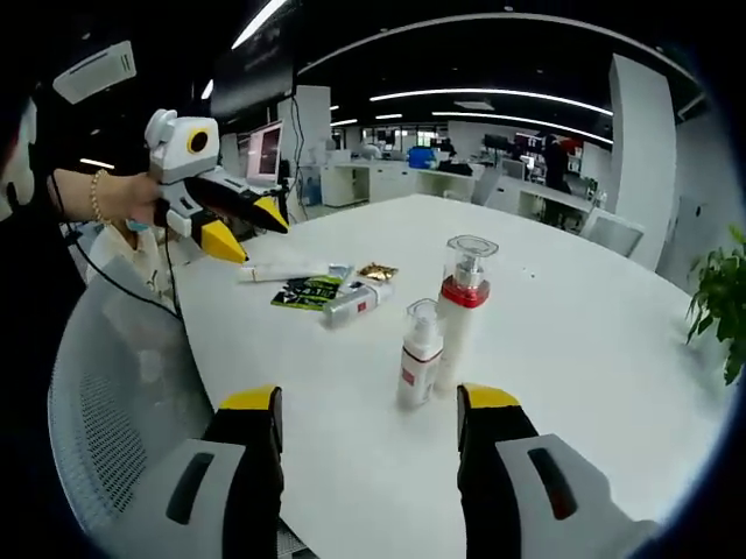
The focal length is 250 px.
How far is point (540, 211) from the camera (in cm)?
256.1
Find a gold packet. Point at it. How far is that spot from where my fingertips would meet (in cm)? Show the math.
Where the fingertips would meet: at (389, 381), depth ≈ 12.8 cm
Gold packet: at (377, 273), depth ≈ 49.6 cm
Forward = object depth − fingertip depth = 49.6 − 12.8 = 36.8 cm
Right of the fingertips ≈ 0.4 cm
Down from the fingertips ≈ -7.0 cm
Distance = √(forward² + right² + down²) = √(36.8² + 0.4² + (-7.0)²) = 37.5 cm
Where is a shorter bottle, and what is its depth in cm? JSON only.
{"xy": [423, 340], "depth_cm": 18.8}
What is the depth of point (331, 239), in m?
0.669
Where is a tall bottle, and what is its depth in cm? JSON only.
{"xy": [464, 290], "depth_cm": 19.5}
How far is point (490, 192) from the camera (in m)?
1.821
